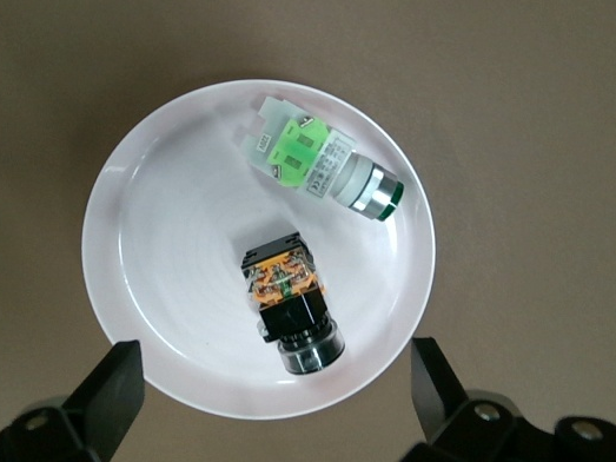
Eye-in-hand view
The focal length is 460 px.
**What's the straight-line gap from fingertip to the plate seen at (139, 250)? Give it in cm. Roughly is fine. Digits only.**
12

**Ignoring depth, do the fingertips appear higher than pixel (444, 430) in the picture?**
yes

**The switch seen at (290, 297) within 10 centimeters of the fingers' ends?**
yes

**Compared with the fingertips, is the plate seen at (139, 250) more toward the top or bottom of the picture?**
top

